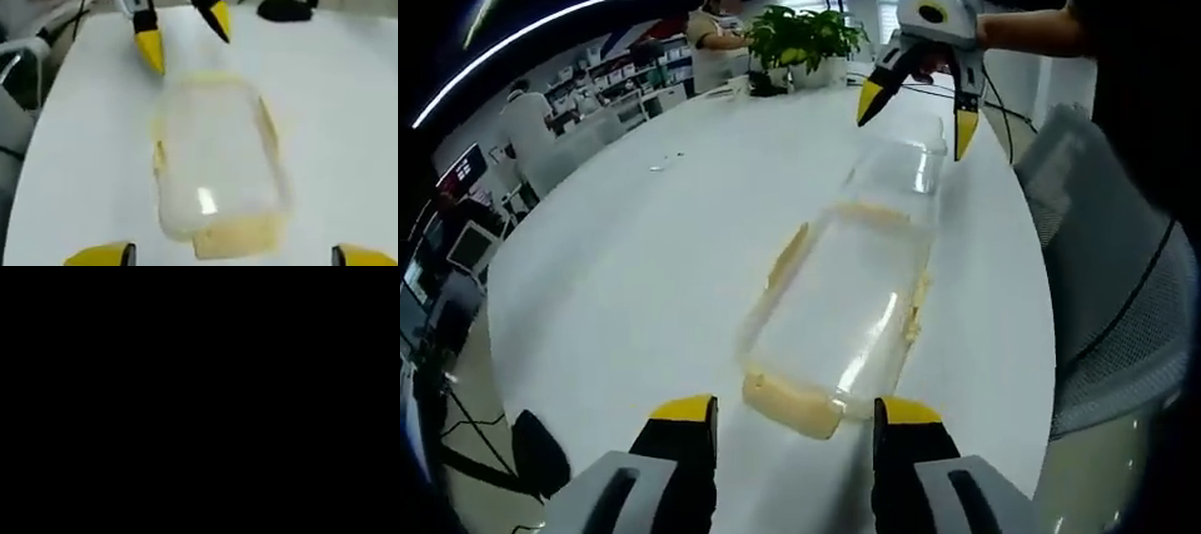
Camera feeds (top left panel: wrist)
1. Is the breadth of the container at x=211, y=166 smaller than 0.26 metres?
Yes.
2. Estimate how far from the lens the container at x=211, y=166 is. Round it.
About 24 centimetres from the camera.
